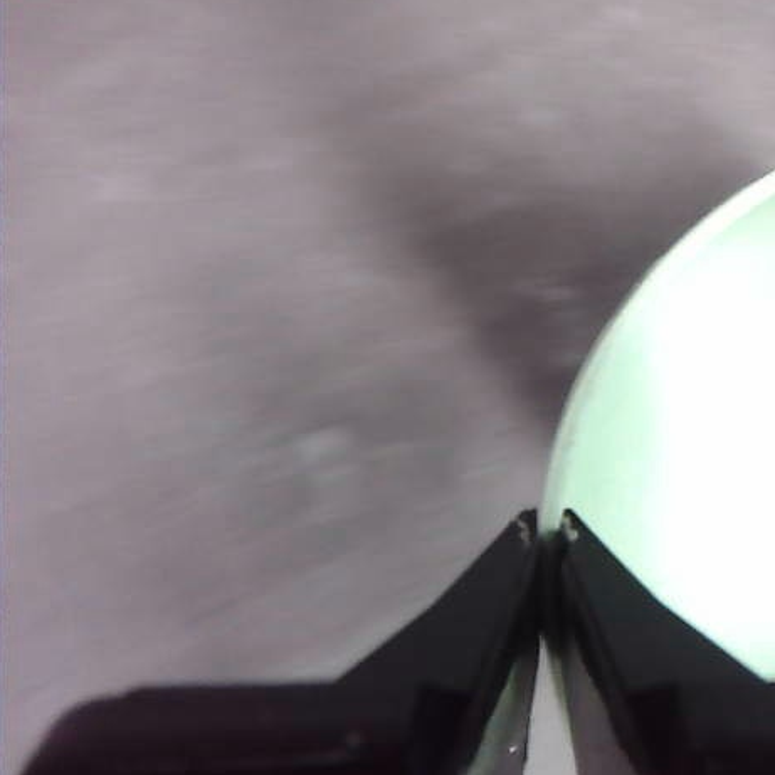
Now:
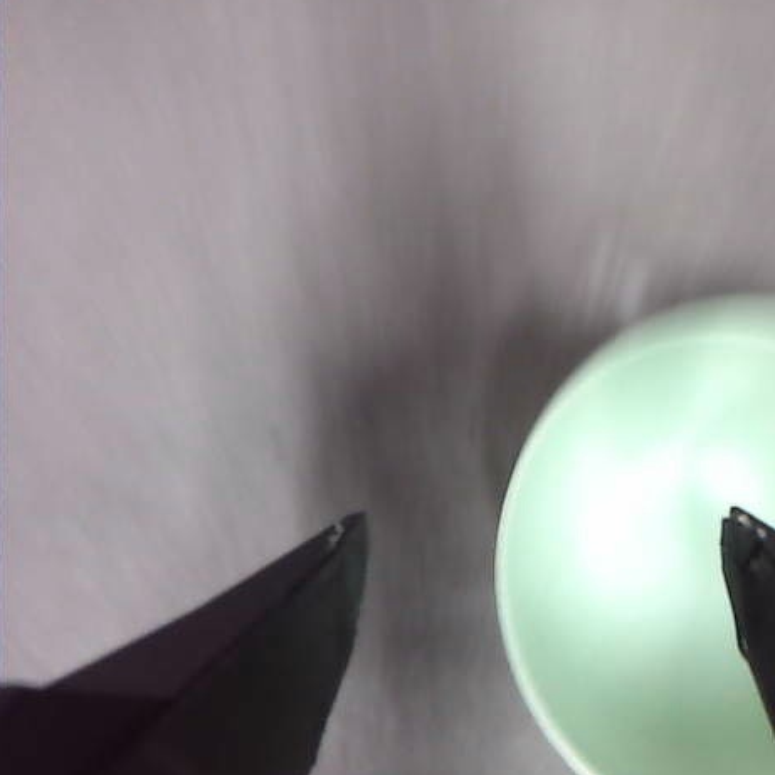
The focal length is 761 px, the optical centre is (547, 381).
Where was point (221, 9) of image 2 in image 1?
out of view
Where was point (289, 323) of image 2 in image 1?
[7, 581]
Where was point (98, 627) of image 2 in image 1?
out of view
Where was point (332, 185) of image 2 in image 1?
[15, 437]
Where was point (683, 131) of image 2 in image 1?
[333, 280]
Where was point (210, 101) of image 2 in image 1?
out of view
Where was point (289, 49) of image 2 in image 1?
out of view
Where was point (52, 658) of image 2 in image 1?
out of view
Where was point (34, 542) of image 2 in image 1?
out of view
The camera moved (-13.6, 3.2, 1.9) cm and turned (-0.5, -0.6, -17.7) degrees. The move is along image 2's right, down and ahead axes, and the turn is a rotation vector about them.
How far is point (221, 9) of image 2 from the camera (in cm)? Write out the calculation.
Match in image 1: out of view, so can't triangulate
Depth by eye ~ 33.1 cm
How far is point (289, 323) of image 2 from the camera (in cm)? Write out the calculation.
Match in image 1: (7, 581)
Lens distortion: small
Without the rotation = (7, 581) rotated by (0.5, 0.6, 17.7) degrees = (-14, 402)
Shift in x = -14 - 289 = -303 px
Pixels from centre = -14 - 547 = -561 px
Depth = (focal length * move right - pixels from centre * move ahead) / shift = (761 * (-13.6) - (-561) * 1.9) / (-303) = (-10349.6 - (-1065.9)) / (-303) = -9283.7 / (-303) = 30.6 cm
